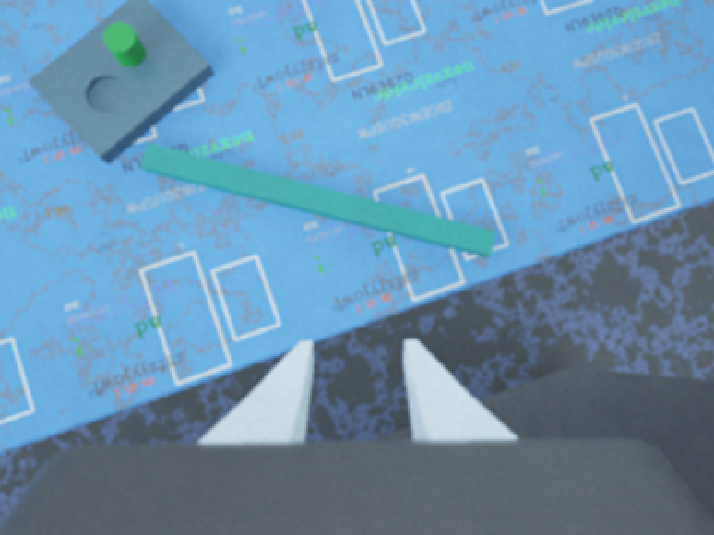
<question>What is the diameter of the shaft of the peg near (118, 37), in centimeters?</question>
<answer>2.2</answer>
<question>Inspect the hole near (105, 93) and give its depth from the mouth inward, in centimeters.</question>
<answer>0.5</answer>
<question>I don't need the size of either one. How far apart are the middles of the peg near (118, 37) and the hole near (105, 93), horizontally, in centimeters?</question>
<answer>3.5</answer>
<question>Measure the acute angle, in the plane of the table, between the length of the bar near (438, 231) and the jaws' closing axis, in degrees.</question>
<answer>14</answer>
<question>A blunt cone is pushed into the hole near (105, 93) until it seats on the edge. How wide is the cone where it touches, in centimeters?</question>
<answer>2.8</answer>
